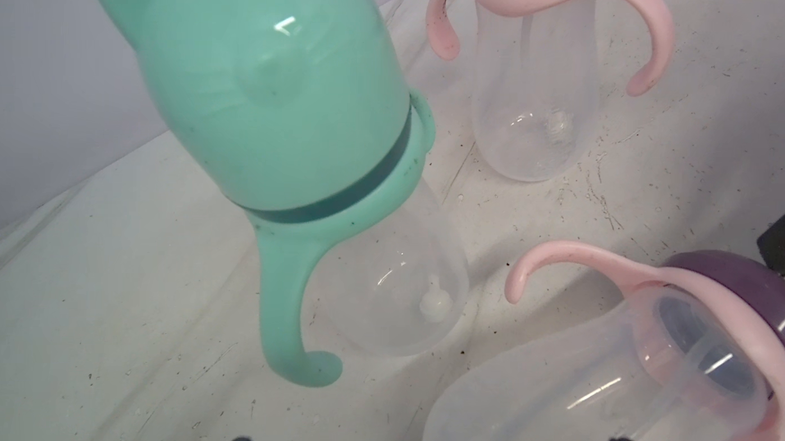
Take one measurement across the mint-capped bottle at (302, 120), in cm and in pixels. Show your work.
Real size ~ 6.0 cm
Opposite edges: (203, 167), (402, 74)
Size in pixels = sqrt((402 - 203)**2 + (167 - 74)**2) = 220 px
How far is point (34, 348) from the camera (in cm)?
28.0
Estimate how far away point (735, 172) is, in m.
0.236
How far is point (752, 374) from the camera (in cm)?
12.9
